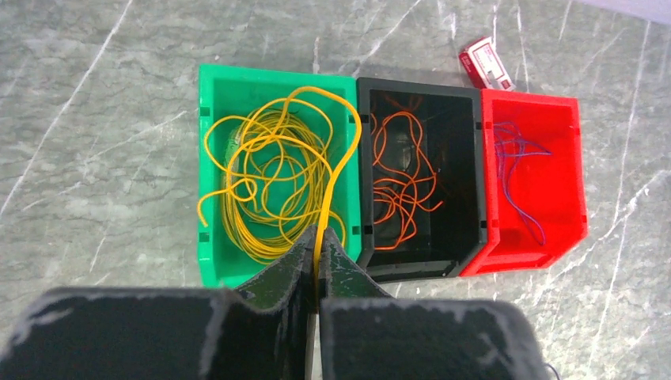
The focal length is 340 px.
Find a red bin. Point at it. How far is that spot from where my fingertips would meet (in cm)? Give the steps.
Where the fingertips would meet: pixel (320, 232), depth ≈ 14.9 cm
Red bin: pixel (566, 166), depth ≈ 35.0 cm
Ahead = object depth − fingertip depth = 35.0 − 14.9 = 20.1 cm
Right of the fingertips ≈ 24.5 cm
Down from the fingertips ≈ -4.4 cm
Distance = √(ahead² + right² + down²) = √(20.1² + 24.5² + (-4.4)²) = 32.0 cm
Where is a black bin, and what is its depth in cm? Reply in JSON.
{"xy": [467, 182], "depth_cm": 31.7}
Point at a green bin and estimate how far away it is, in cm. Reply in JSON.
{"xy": [207, 103], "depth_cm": 24.2}
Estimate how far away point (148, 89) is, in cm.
30.6
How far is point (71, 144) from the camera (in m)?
0.287
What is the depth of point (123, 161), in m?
0.297
